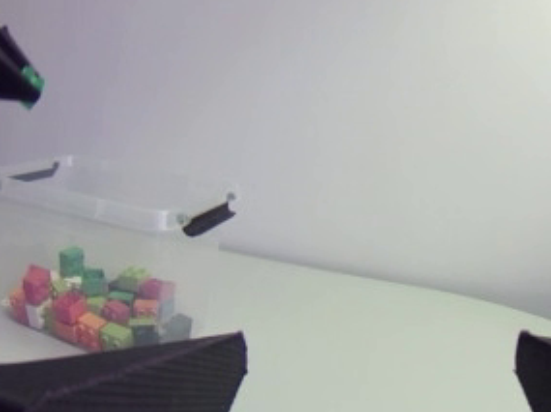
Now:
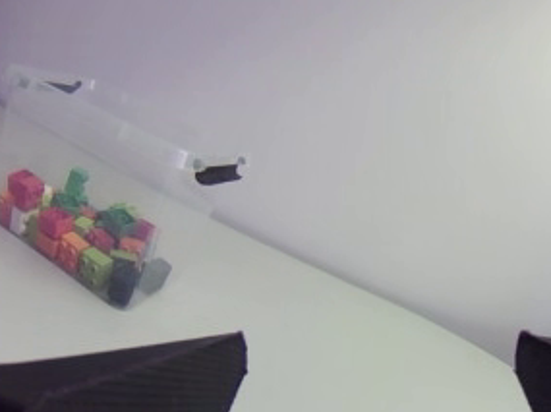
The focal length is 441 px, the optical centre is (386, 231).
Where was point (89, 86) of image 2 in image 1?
[68, 163]
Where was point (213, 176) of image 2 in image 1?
[203, 224]
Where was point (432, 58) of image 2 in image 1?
[404, 45]
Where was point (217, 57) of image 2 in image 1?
[192, 97]
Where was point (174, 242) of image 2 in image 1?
[189, 292]
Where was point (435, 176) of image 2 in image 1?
[437, 163]
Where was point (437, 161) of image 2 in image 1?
[435, 147]
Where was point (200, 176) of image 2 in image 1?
[187, 230]
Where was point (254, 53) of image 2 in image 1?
[227, 84]
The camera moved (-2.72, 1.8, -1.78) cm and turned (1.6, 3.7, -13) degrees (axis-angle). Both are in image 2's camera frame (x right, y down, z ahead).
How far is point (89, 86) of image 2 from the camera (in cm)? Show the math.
Same point in image 1: (68, 163)
Lens distortion: too large to triangulate
Estimated depth ≈ 47.9 cm
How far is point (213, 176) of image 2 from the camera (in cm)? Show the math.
Same point in image 1: (203, 224)
Lens distortion: too large to triangulate
Estimated depth ≈ 39.6 cm
